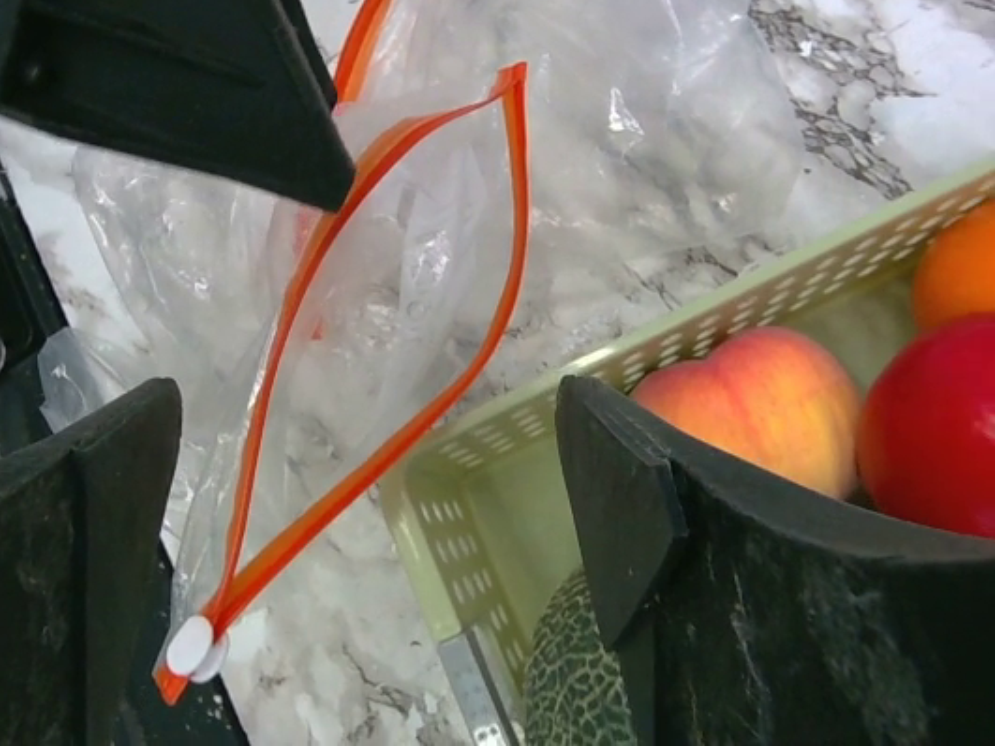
fingertip-to-green round fruit at x=578, y=707 lateral offset:
right 0.056 m
the round orange fruit at x=956, y=268 forward separation from the jaw tips along the tool axis:
0.085 m
the round orange fruit at x=956, y=268 L/R of the fingertips:
right
